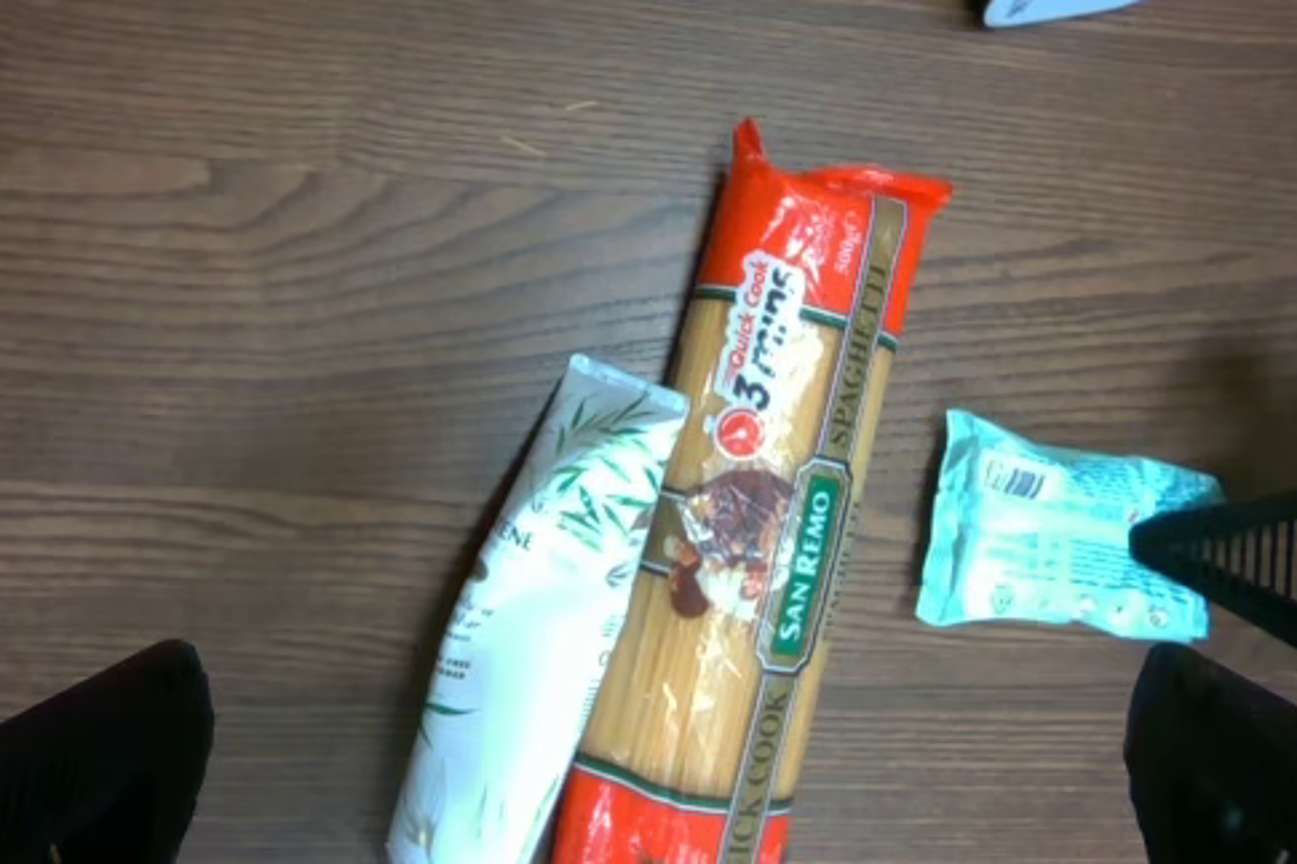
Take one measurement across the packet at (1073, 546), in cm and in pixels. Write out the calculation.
Actual size ≈ 7.0 cm
Endpoints: (1061, 623), (1088, 453)
Apparent size = √((1088 − 1061)² + (623 − 453)²) = 172 px
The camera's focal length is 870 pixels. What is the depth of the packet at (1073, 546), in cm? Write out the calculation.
Distance from the camera = focal length × actual size / apparent size = 870 × 7.0 / 172 = 35.4 cm
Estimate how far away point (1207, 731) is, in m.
0.075
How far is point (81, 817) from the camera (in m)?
0.075
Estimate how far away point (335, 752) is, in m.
0.319
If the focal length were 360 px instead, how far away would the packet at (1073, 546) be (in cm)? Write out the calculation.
Distance from the camera = focal length × actual size / apparent size = 360 × 7.0 / 172 = 14.7 cm
